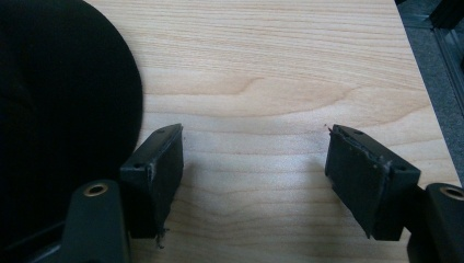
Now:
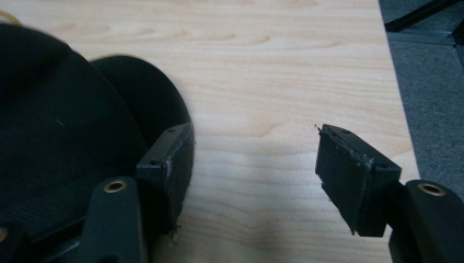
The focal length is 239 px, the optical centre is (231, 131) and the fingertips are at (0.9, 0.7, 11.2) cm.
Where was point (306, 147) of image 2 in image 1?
[297, 104]
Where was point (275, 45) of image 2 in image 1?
out of view
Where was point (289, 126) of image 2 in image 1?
[272, 80]
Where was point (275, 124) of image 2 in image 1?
[254, 78]
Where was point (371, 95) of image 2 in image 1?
[374, 43]
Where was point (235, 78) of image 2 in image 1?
[202, 26]
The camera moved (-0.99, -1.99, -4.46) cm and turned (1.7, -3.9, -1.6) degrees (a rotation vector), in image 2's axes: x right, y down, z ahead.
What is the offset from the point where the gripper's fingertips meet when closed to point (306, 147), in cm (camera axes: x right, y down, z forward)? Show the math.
Match in image 1: (297, 104)
Lens distortion: small
Corrected for the turn = (297, 104) rotated by (-1.7, 3.9, 1.6) degrees = (315, 113)
Shift in y = 113 − 147 = -34 px
Pixels from centre = 113 − 131 = -18 px
Depth = (focal length × move down − pixels from centre × move ahead) / shift = (239 × (-1.99) − (-18) × (-4.46)) / (-34) = (-475.61 − 80.28) / (-34) = -555.89 / (-34) = 16.3 cm
Right of the camera = (x − centre x) × depth / focal length = (306 − 231) × 16.3 / 239 = 5.1 cm
Down from the camera = (y − centre y) × depth / focal length = (147 − 131) × 16.3 / 239 = 1.1 cm
From the fingertips = (right, down, depth) − fingertips = (5.1, 1.1, 16.3) − (0.9, 0.7, 11.2) = (4.2, 0.4, 5.1) cm
Would closing now pinch that exact spot? no
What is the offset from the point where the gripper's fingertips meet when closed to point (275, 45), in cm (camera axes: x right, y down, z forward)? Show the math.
Match in image 1: out of view, so can't triangulate
Depth ≈ 22.4 cm
Right of the camera = (x − centre x) × depth / focal length = (275 − 231) × 22.4 / 239 = 4.1 cm
Down from the camera = (y − centre y) × depth / focal length = (45 − 131) × 22.4 / 239 = -8.1 cm
From the fingertips = (right, down, depth) − fingertips = (4.1, -8.1, 22.4) − (0.9, 0.7, 11.2) = (3.2, -8.8, 11.2) cm
Would closing now pinch that exact spot? no
